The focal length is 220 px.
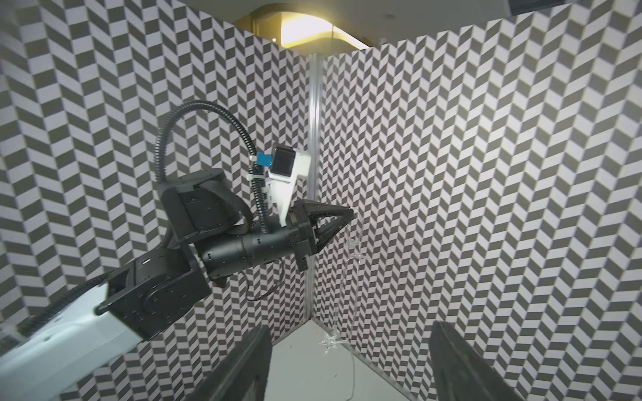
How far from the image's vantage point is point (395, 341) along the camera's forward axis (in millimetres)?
663

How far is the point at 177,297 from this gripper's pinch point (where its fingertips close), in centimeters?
22.4

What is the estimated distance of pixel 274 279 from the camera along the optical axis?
2.713 feet

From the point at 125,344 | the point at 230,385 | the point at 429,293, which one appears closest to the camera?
the point at 230,385

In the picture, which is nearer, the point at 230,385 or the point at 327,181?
the point at 230,385

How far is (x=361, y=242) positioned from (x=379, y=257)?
0.229ft

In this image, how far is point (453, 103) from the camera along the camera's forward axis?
0.475m

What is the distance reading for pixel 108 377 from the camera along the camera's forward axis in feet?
1.720

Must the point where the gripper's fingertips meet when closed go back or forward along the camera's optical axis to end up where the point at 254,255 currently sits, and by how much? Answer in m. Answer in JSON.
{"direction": "forward", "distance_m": 0.194}

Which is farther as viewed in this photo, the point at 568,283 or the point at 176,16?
the point at 176,16

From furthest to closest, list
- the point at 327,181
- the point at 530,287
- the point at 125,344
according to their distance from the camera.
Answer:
1. the point at 327,181
2. the point at 530,287
3. the point at 125,344

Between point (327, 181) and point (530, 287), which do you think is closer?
point (530, 287)

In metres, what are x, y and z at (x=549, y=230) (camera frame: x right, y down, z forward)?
(0.406, 0.045, 0.405)

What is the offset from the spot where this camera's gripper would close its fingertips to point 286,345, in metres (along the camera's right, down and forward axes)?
(-0.143, 0.441, 0.737)

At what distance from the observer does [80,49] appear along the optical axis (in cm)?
39.0

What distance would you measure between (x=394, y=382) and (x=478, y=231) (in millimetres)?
519

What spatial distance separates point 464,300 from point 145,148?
2.549 ft

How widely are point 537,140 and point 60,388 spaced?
70.4 centimetres

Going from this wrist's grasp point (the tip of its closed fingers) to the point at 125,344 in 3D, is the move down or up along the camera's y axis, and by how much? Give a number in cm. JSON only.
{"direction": "down", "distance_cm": 8.3}

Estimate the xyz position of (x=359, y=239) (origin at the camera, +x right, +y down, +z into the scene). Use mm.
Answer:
(108, 106, 704)

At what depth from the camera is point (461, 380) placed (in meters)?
0.066

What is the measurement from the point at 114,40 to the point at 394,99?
0.581 meters

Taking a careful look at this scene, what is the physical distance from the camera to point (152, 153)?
0.490 m

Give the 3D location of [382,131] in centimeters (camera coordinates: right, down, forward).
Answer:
(15.3, -17.7, 59.5)

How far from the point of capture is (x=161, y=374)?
605 mm

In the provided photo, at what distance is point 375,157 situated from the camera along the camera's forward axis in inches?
24.44

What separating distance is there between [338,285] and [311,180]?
1.188ft
